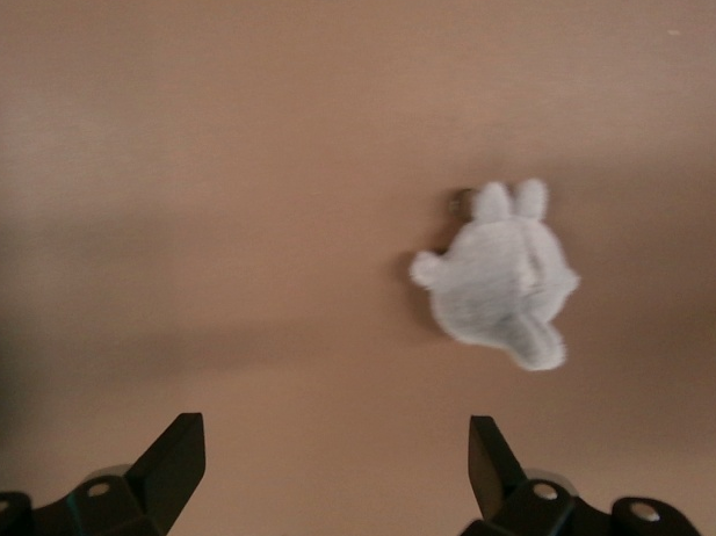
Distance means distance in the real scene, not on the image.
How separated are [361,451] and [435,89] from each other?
10.91 inches

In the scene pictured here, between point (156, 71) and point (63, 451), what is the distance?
0.942 feet

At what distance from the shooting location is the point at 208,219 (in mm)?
309

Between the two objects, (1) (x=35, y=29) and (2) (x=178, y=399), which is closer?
(1) (x=35, y=29)

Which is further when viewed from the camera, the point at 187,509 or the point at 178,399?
the point at 187,509

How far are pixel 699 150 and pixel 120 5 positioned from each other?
1.325ft

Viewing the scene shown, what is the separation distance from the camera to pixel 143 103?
290 mm

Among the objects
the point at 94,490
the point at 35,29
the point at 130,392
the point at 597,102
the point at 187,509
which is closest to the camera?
the point at 94,490

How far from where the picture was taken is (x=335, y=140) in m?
0.303

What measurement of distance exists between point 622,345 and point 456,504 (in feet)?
0.623

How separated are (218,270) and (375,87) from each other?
165mm

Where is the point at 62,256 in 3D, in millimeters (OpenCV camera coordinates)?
(-202, -7, 308)

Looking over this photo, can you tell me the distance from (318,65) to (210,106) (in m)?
0.075

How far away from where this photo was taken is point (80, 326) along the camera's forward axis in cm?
32.0

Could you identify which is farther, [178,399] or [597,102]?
[178,399]

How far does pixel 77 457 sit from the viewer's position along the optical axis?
1.127ft

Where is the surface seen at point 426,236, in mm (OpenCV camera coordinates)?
(49, -23, 323)

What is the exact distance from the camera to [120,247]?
30.9cm

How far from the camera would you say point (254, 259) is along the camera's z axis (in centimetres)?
31.7

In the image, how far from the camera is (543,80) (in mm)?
303

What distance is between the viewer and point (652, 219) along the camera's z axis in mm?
331

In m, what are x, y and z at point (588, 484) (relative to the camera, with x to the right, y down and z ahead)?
(0.200, 0.187, 0.381)

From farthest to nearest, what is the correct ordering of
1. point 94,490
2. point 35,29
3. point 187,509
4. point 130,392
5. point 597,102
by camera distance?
1. point 187,509
2. point 130,392
3. point 597,102
4. point 35,29
5. point 94,490
